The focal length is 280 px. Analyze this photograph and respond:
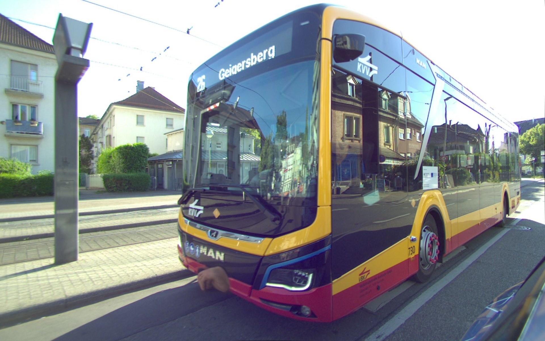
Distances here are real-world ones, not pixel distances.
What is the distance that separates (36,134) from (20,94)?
295 centimetres

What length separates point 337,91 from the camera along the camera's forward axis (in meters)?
2.31

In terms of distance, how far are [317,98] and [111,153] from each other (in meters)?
26.3

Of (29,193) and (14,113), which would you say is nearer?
(29,193)

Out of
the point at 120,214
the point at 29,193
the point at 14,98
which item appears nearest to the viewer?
the point at 120,214

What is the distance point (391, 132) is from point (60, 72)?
7.14 metres

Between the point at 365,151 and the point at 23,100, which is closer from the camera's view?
the point at 365,151

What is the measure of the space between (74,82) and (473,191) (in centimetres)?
719

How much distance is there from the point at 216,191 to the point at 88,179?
24488mm

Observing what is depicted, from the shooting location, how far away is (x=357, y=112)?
3877mm

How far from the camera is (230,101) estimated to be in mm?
3331

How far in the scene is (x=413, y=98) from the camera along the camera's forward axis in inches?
156

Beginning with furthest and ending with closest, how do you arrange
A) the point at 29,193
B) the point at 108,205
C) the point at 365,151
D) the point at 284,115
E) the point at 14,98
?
the point at 14,98
the point at 29,193
the point at 108,205
the point at 284,115
the point at 365,151

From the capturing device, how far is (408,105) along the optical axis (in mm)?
4146

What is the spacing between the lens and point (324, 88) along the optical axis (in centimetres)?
226

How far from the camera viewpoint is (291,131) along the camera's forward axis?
4.73m

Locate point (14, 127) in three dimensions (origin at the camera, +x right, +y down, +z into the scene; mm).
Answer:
(-17589, -2630, 19525)

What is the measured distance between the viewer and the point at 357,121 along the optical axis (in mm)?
3851

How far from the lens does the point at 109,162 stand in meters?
24.4

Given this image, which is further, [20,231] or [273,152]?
[20,231]

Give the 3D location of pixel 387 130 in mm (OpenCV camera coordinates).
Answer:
(2773, -828, 6593)

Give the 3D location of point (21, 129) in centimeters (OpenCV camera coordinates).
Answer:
(-1735, -254, 1975)

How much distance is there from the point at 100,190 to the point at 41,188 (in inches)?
147
